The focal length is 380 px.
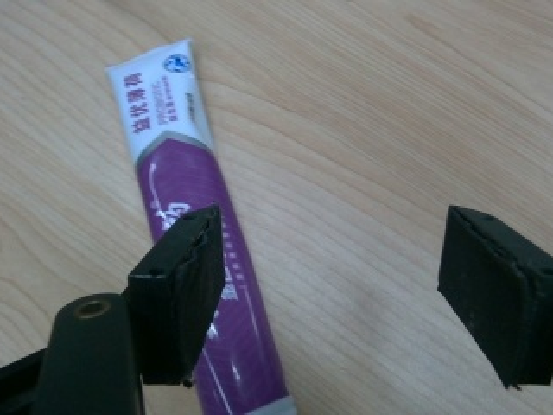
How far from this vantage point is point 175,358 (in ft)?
0.229

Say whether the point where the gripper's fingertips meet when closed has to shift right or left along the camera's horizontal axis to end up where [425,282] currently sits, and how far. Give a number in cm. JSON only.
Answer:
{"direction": "right", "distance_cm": 4.8}

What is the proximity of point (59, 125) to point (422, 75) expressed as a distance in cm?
18.7

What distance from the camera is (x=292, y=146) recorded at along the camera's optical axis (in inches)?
7.19

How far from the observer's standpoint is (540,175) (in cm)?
17.3

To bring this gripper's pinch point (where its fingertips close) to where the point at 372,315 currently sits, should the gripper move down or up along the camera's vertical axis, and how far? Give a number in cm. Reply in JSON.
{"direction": "down", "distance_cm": 3.8}

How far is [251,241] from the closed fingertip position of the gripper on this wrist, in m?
0.061

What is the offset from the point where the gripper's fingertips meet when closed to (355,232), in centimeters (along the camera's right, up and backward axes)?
(1.9, -0.5, -5.4)

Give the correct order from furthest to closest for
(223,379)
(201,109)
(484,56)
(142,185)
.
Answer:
(484,56)
(201,109)
(142,185)
(223,379)

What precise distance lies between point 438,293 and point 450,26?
0.153 metres

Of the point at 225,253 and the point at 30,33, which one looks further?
the point at 30,33

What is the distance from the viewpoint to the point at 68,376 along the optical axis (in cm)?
5.4

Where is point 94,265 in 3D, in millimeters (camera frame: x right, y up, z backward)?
(-77, -25, -164)

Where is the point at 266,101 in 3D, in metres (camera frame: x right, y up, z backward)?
(-0.004, 0.054, -0.192)

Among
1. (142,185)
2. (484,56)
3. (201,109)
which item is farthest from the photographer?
(484,56)

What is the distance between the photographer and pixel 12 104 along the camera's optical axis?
196mm

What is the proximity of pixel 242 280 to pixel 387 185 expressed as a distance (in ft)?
0.268

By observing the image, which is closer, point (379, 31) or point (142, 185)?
point (142, 185)

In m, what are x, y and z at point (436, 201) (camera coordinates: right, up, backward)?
(0.075, 0.003, -0.170)

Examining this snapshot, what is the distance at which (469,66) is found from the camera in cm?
19.8

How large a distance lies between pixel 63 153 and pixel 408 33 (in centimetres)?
19.1

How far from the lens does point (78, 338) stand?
6.1 centimetres

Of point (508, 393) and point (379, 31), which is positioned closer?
point (508, 393)

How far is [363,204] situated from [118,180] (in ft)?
0.373

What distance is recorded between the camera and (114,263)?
16.4 centimetres

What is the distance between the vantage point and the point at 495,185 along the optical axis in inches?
6.77
